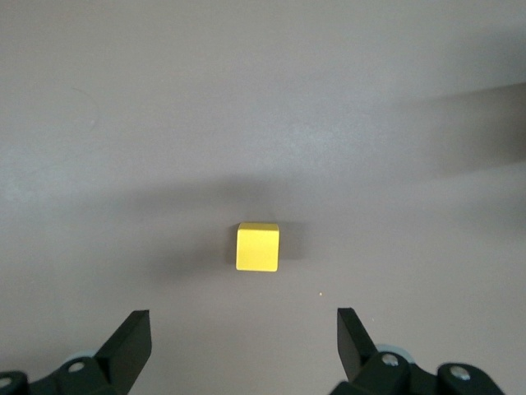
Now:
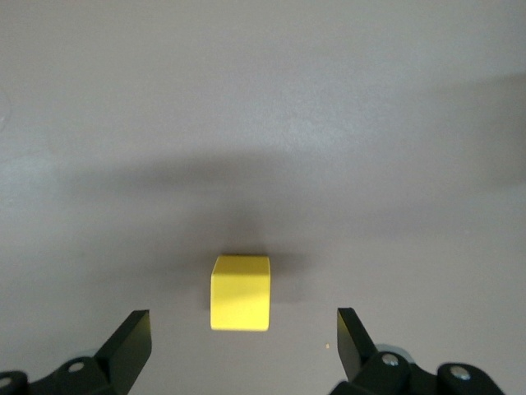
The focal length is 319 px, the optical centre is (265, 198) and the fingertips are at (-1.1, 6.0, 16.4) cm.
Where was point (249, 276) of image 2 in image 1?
[264, 231]
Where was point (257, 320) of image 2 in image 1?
[269, 264]
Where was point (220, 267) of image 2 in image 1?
[243, 227]
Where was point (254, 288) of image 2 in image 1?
[267, 240]
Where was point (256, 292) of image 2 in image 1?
[268, 243]
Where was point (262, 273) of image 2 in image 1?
[273, 230]
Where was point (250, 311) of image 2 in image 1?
[264, 256]
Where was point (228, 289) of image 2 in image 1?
[249, 240]
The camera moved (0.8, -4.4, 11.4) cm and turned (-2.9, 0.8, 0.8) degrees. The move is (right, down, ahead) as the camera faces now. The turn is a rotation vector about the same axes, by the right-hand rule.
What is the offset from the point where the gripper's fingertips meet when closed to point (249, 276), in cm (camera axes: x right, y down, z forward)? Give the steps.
Same point in image 1: (264, 231)
Lens distortion: small
Without the rotation = (264, 231) rotated by (2.9, -0.8, -0.8) degrees = (260, 215)
Shift in y = 215 - 276 = -61 px
Pixels from centre = 215 - 198 = 17 px
Depth = (focal length * move down - pixels from centre * move ahead) / shift = (319 * (-4.4) - 17 * 11.4) / (-61) = (-1403.6 - 193.8) / (-61) = -1597.4 / (-61) = 26.2 cm
Right of the camera = (x - centre x) * depth / focal length = (249 - 265) * 26.2 / 319 = -1.3 cm
Down from the camera = (y - centre y) * depth / focal length = (276 - 198) * 26.2 / 319 = 6.4 cm
From the fingertips = (right, down, depth) - fingertips = (-1.3, 6.4, 26.2) - (-1.1, 6.0, 16.4) = (-0.2, 0.4, 9.8) cm
Between the fingers? no
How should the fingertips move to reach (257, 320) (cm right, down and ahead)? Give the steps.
Same point in image 1: (269, 264)
Lens distortion: small
Without the rotation = (269, 264) rotated by (2.9, -0.8, -0.8) degrees = (265, 247)
Shift in y = 247 - 320 = -73 px
Pixels from centre = 247 - 198 = 49 px
Depth = (focal length * move down - pixels from centre * move ahead) / shift = (319 * (-4.4) - 49 * 11.4) / (-73) = (-1403.6 - 558.6) / (-73) = -1962.2 / (-73) = 26.9 cm
Right of the camera = (x - centre x) * depth / focal length = (257 - 265) * 26.9 / 319 = -0.7 cm
Down from the camera = (y - centre y) * depth / focal length = (320 - 198) * 26.9 / 319 = 10.3 cm
From the fingertips = (right, down, depth) - fingertips = (-0.7, 10.3, 26.9) - (-1.1, 6.0, 16.4) = (0.4, 4.3, 10.5) cm
Between the fingers? no
